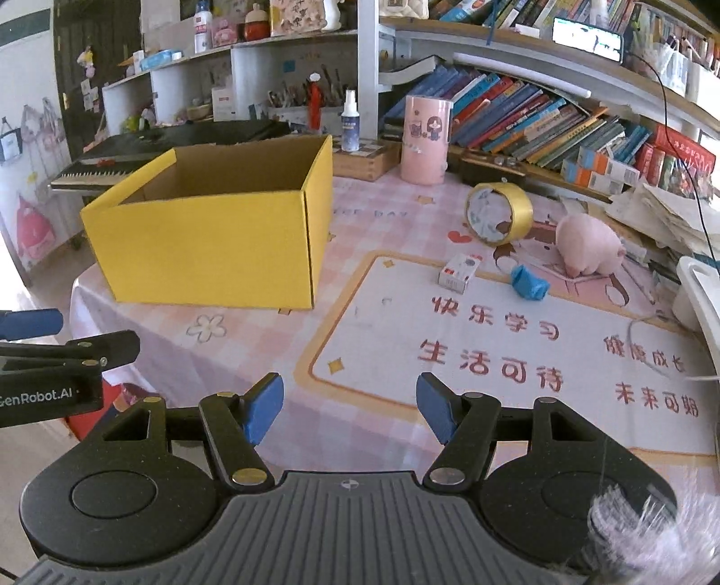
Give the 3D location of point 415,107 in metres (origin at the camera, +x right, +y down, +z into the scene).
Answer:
(0.112, -0.323, 0.496)

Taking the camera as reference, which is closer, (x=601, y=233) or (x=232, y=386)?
(x=232, y=386)

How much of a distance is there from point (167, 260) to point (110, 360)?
0.17 meters

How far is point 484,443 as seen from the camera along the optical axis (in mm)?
67

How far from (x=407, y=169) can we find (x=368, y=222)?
19.4 centimetres

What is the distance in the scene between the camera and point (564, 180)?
571mm

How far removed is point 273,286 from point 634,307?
0.43 metres

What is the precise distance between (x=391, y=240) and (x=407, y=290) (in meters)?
0.10

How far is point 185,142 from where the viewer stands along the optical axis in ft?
2.46

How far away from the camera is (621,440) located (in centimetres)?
18.9

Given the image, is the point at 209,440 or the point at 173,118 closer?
the point at 209,440

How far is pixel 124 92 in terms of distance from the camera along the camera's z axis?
3.280 feet

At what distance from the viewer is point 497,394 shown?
0.24 meters

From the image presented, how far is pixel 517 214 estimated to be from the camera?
0.36 meters

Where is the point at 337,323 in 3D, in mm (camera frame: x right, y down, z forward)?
(-10, 22, 301)

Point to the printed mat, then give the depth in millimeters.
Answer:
[495, 341], 281 millimeters

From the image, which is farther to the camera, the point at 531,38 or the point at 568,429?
the point at 531,38

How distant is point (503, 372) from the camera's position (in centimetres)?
25.4
